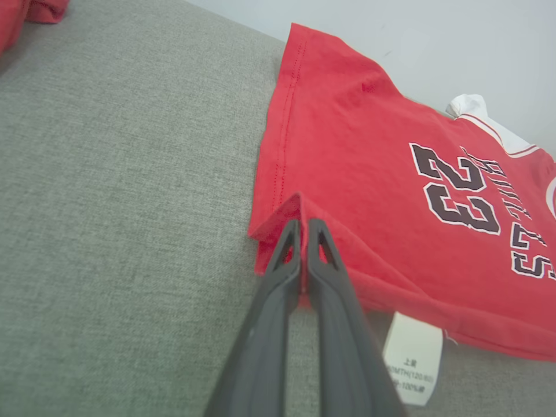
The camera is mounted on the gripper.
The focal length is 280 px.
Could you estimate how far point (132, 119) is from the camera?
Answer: 17.7 centimeters
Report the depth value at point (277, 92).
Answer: 24.0 centimeters
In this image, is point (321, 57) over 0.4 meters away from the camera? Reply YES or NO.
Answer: NO
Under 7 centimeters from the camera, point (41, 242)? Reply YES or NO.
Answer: NO
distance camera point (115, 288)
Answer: 12.5 centimeters
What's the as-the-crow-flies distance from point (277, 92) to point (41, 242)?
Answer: 19.0 centimeters
